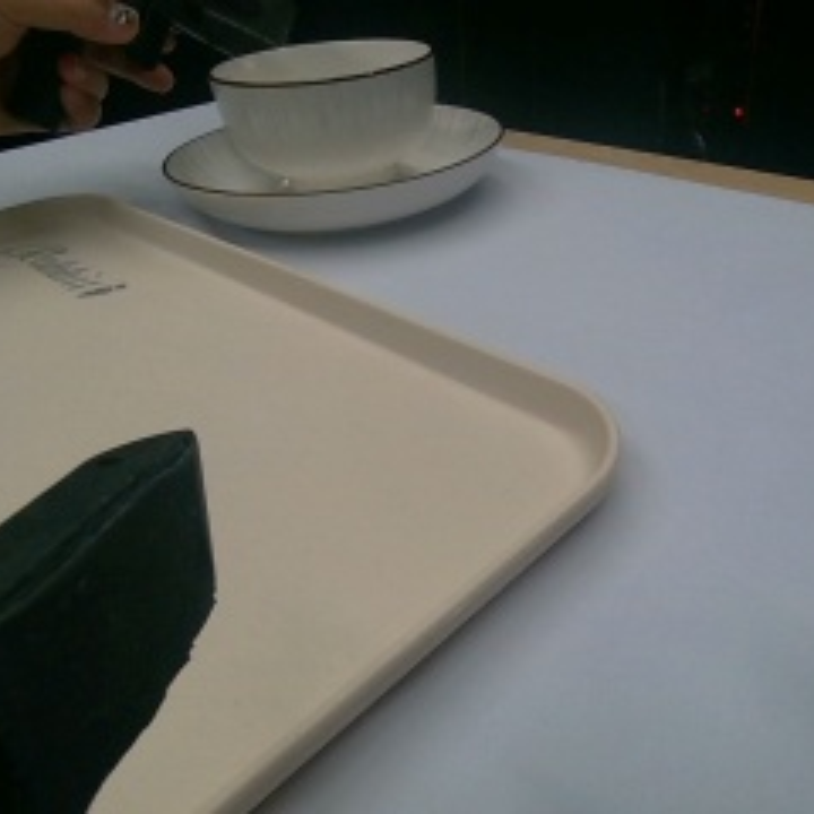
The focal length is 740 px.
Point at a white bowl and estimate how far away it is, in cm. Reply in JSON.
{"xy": [323, 103], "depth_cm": 33.5}
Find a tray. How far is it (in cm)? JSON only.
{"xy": [55, 330], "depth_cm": 28.9}
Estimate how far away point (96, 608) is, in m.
0.069
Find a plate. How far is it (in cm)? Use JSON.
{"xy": [283, 211], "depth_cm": 33.2}
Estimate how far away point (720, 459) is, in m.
0.207
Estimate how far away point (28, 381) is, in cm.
25.8
